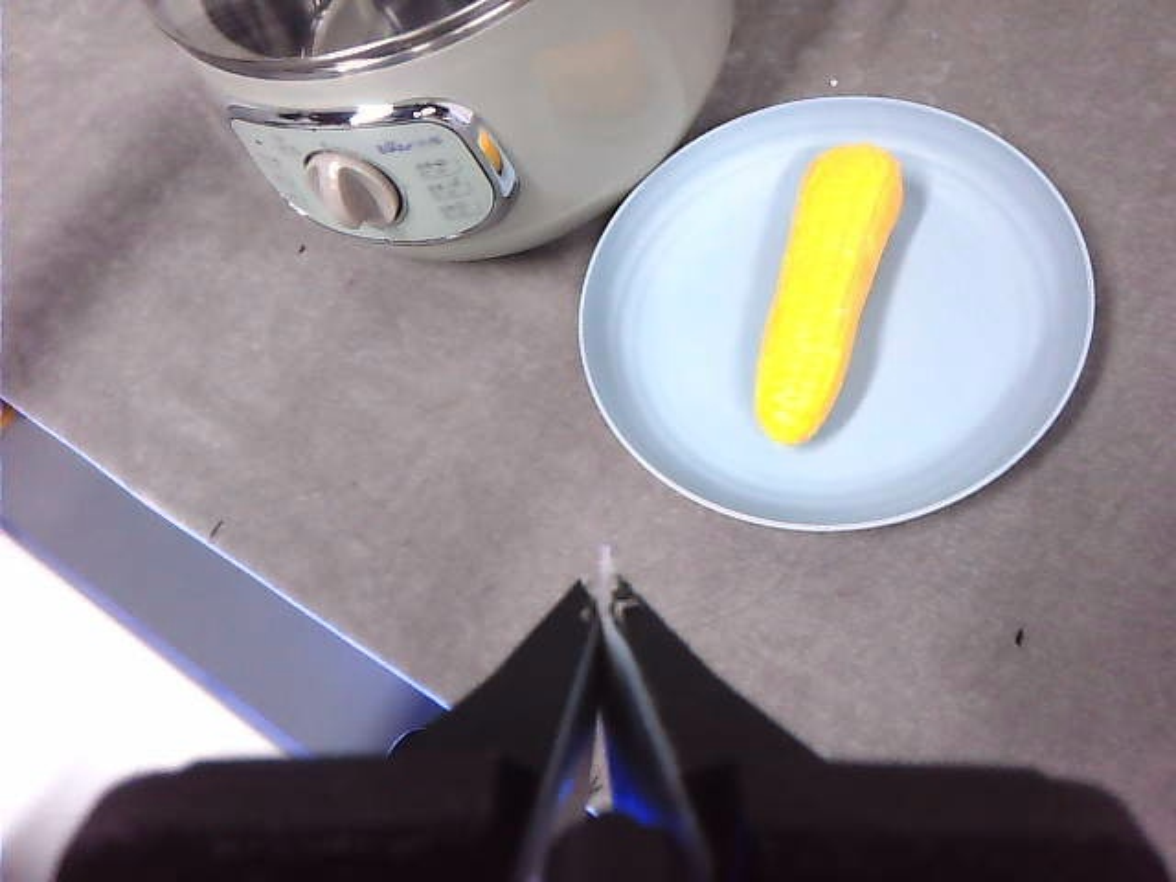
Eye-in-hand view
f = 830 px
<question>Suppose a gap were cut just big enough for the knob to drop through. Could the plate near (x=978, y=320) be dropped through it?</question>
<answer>No.</answer>
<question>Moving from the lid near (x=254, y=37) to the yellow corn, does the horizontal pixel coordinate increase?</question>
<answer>Yes.</answer>
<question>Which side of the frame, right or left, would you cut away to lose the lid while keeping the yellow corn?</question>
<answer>Left.</answer>
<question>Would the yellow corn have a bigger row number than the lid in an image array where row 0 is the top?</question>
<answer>Yes.</answer>
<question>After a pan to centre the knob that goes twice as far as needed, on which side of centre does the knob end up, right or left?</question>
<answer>Right.</answer>
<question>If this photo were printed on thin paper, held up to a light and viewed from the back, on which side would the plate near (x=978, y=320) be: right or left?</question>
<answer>Left.</answer>
